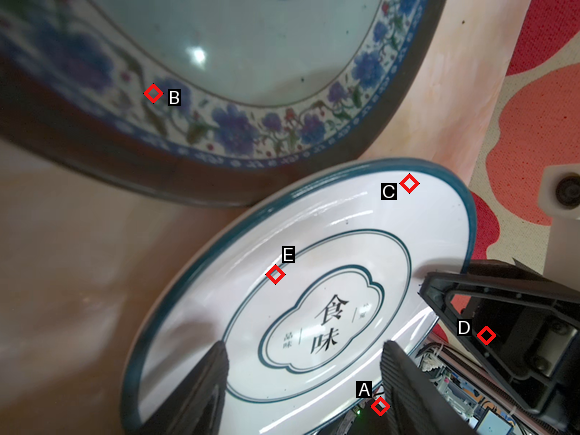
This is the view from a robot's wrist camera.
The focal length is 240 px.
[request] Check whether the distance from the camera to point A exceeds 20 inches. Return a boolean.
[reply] False
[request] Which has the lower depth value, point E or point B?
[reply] point B
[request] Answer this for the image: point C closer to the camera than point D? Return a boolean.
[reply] True
